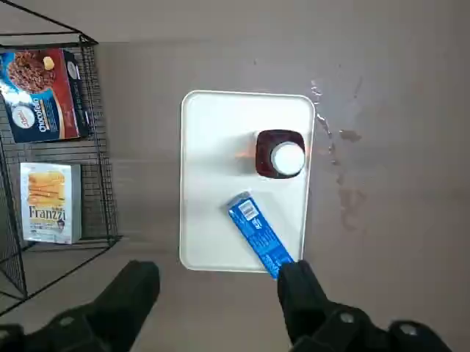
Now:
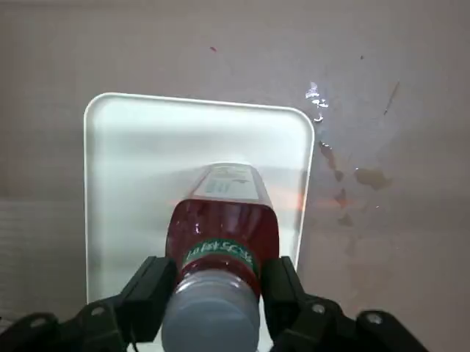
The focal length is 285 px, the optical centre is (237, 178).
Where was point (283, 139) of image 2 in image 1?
[297, 114]
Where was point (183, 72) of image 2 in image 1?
[238, 77]
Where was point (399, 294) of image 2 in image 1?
[371, 207]
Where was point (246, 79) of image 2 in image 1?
[275, 80]
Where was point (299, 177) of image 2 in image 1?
[307, 136]
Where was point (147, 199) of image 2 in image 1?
[217, 153]
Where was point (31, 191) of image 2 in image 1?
[147, 151]
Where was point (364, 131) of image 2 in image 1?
[344, 108]
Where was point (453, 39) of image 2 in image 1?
[390, 54]
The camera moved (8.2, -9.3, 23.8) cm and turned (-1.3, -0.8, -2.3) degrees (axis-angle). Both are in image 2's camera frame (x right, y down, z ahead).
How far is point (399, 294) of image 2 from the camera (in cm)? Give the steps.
In image 1: (371, 207)
Lens distortion: small
Without the rotation = (371, 207) rotated by (1.3, 0.8, 2.3) degrees = (374, 206)
Disparity in y = 206 - 294 = -88 px
Pixels from centre = 206 - 178 = 28 px
Depth = (focal length * move down - pixels from centre * move ahead) / disparity = (285 * (-9.3) - 28 * 23.8) / (-88) = (-2650.5 - 666.4) / (-88) = -3316.9 / (-88) = 37.7 cm
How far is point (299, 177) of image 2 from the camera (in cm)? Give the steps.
In image 1: (307, 136)
Lens distortion: small
Without the rotation = (307, 136) rotated by (1.3, 0.8, 2.3) degrees = (313, 132)
Disparity in y = 132 - 177 = -45 px
Pixels from centre = 132 - 178 = -46 px
Depth = (focal length * move down - pixels from centre * move ahead) / disparity = (285 * (-9.3) - (-46) * 23.8) / (-45) = (-2650.5 - (-1094.8)) / (-45) = -1555.7 / (-45) = 34.6 cm
